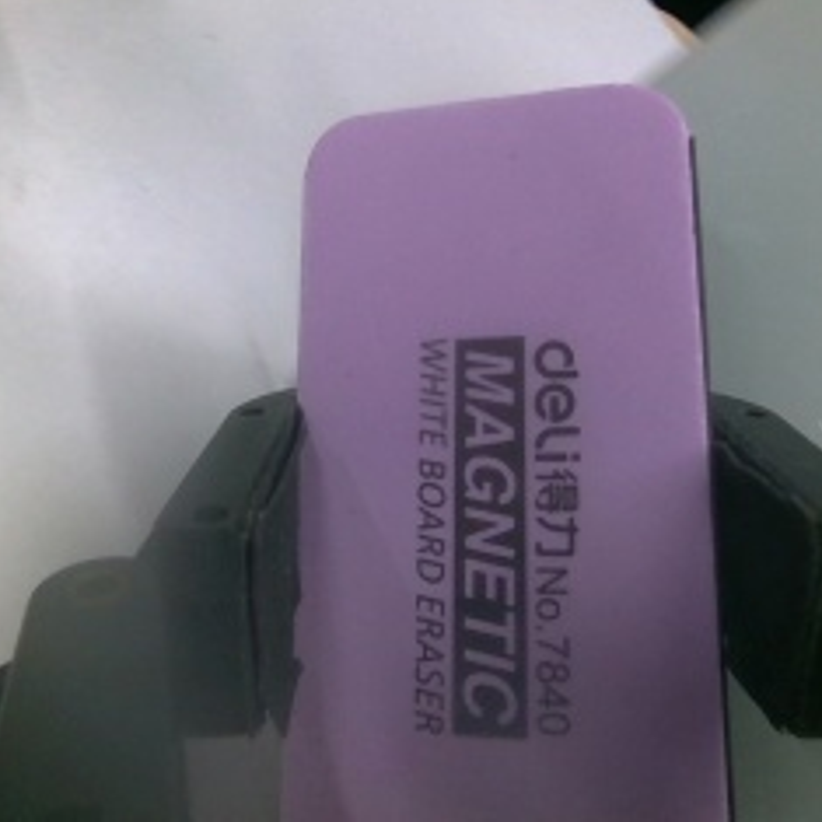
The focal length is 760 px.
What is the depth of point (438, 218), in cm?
8.7
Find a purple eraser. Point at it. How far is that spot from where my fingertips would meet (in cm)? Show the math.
Where the fingertips would meet: at (485, 446), depth: about 11.2 cm
Purple eraser: at (512, 701), depth: about 7.5 cm
Ahead = object depth - fingertip depth = 7.5 - 11.2 = -3.7 cm
Right of the fingertips: about 0.0 cm
Down from the fingertips: about 2.3 cm
Straight-line distance = sqrt(ahead^2 + right^2 + down^2) = sqrt((-3.7)^2 + 0.0^2 + 2.3^2) = 4.4 cm
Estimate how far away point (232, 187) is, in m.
0.186
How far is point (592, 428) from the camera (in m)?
0.079
